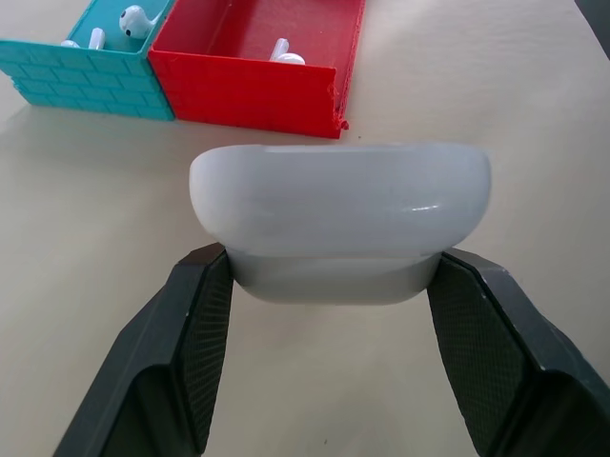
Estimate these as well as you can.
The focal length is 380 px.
Edge to edge, the white case spans 5.3 cm.
The white case lies at roughly 7.1 cm from the camera.
